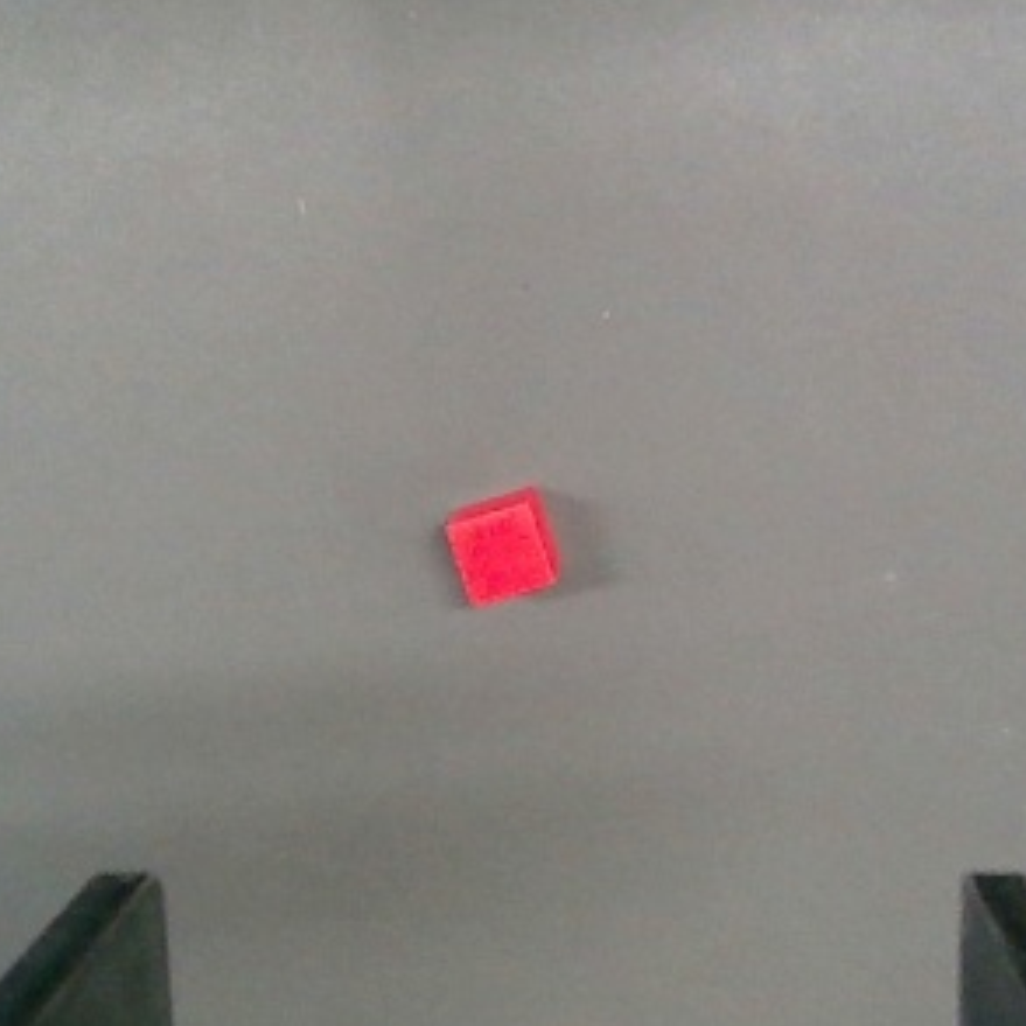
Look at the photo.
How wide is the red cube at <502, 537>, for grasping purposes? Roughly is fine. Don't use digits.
four centimetres
